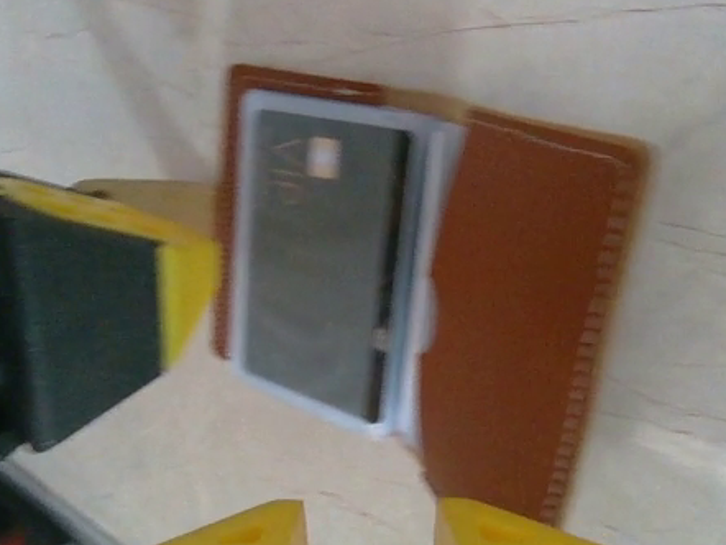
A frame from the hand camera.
Seen from the camera, the point at (624, 320) lies at a depth of 163 millimeters.
In this photo, of the point at (147, 114) and the point at (677, 324), the more distant one is the point at (147, 114).
The photo places the point at (107, 219) at a depth of 159 millimeters.
Along the camera's viewing axis, the point at (15, 494) is 359 millimeters out.
